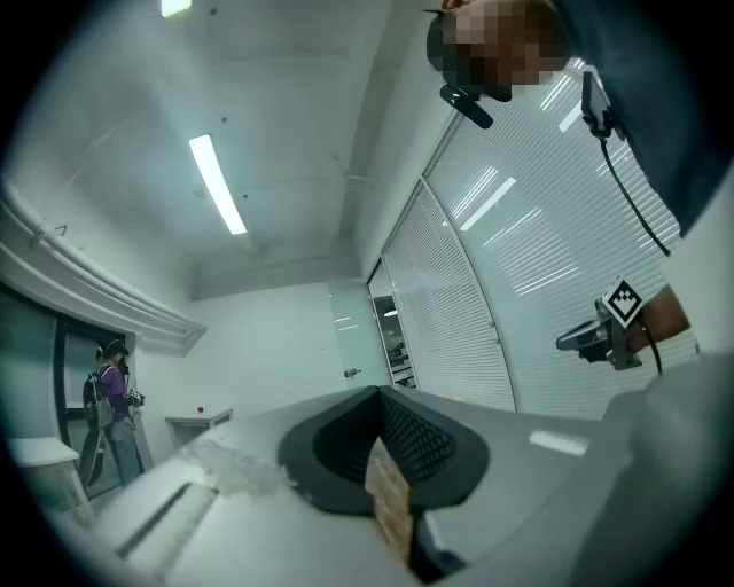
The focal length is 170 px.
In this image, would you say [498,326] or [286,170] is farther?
[286,170]

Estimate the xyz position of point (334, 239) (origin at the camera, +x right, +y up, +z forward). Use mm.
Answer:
(-628, 1016, 2991)

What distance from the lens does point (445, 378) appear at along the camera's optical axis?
133.8cm

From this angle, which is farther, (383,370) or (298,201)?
(383,370)

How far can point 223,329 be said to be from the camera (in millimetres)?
2219

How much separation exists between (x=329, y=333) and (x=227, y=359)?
1.664m

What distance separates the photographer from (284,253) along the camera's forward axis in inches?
111.99

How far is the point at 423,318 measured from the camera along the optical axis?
60.39 inches

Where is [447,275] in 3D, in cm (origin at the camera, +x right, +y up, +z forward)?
(56.8, 14.3, 118.4)

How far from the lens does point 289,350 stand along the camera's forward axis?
7.908 ft

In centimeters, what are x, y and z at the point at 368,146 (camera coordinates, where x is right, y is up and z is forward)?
(-0.6, 170.5, 161.3)

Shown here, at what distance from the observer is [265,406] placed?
6.769 ft

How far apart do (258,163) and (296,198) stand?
0.695m

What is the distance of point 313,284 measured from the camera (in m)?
2.802

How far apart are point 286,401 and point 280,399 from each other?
91 millimetres

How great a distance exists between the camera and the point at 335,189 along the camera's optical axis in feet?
6.904

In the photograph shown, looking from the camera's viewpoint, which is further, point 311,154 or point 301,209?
point 301,209

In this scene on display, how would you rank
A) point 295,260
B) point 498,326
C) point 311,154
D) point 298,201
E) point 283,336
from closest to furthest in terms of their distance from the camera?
point 498,326 → point 311,154 → point 298,201 → point 283,336 → point 295,260

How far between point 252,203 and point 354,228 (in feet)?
5.340

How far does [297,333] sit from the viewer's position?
8.245 feet

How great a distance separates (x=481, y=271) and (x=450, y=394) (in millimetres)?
1073

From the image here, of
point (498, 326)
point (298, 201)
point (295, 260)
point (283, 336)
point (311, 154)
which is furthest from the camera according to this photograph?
point (295, 260)

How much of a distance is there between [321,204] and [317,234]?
26.76 inches
